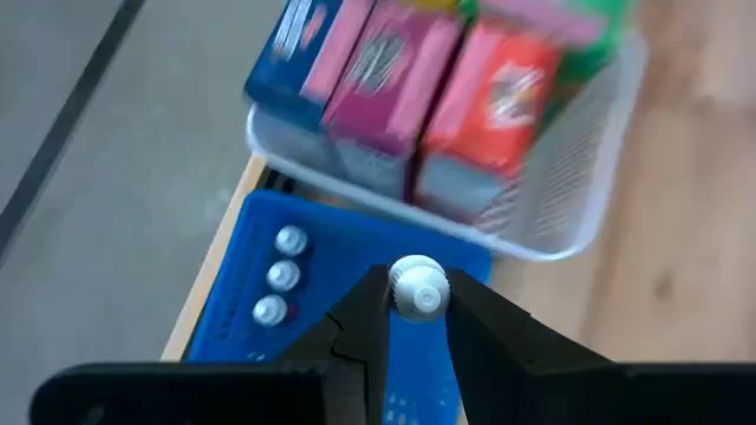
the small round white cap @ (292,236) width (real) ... 1.9 centimeters
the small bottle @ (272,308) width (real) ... 2.1 centimeters
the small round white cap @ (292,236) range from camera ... 23.8 centimeters
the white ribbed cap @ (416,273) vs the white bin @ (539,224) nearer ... The white ribbed cap
